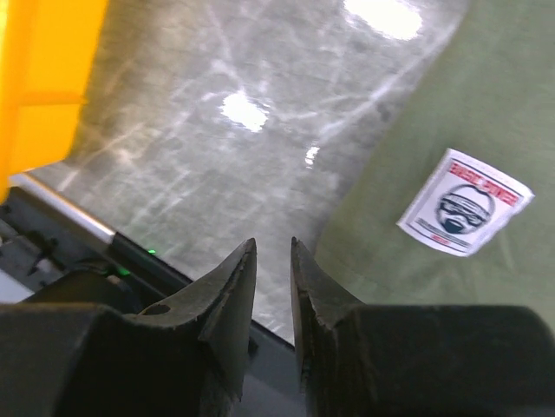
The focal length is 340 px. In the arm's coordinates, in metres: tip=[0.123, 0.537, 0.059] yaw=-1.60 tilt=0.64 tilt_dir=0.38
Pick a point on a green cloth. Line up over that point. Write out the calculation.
Green cloth: pixel (482, 103)
Spot straight below the gripper: (296, 219)
Gap right in the image ~ 0.082 m
Gap up in the image ~ 0.060 m
Image right, in the arm's axes = (cos(yaw), sin(yaw)) = (cos(-1.60), sin(-1.60)) = (-0.029, -1.000)
Image up, in the arm's axes = (-sin(yaw), cos(yaw)) = (1.000, -0.029)
Move = gap right * image right + gap up * image up = 0.082 * (-0.029, -1.000) + 0.060 * (1.000, -0.029) = (0.058, -0.084) m
Target = tip + move = (0.123, 0.537) + (0.058, -0.084) = (0.181, 0.453) m
Distance to move = sqrt(0.058**2 + (-0.084)**2) = 0.102 m
Lined up before moving (within 0.02 m)? 0.102 >= 0.02, so no
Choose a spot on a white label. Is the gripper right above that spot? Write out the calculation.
White label: pixel (466, 200)
Spot straight below the gripper: (296, 219)
Gap right in the image ~ 0.079 m
Gap up in the image ~ 0.020 m
Image right, in the arm's axes = (cos(yaw), sin(yaw)) = (cos(-1.60), sin(-1.60)) = (-0.029, -1.000)
Image up, in the arm's axes = (-sin(yaw), cos(yaw)) = (1.000, -0.029)
Move = gap right * image right + gap up * image up = 0.079 * (-0.029, -1.000) + 0.020 * (1.000, -0.029) = (0.018, -0.080) m
Target = tip + move = (0.123, 0.537) + (0.018, -0.080) = (0.141, 0.457) m
Distance to move = sqrt(0.018**2 + (-0.080)**2) = 0.082 m
Lined up (within 0.02 m)? 0.082 >= 0.02, so no
